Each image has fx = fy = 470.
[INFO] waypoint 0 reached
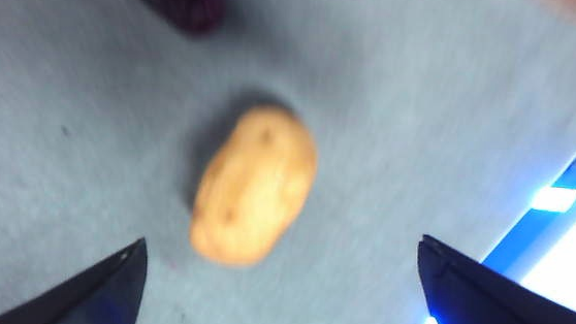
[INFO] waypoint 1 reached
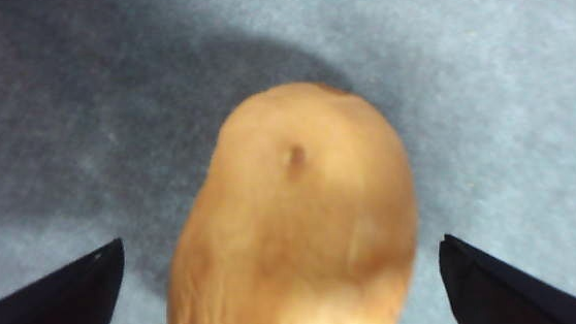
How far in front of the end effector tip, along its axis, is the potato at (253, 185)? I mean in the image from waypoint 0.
about 11.0 cm

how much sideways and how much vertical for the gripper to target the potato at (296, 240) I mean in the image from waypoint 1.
0.3 cm right, 2.1 cm up

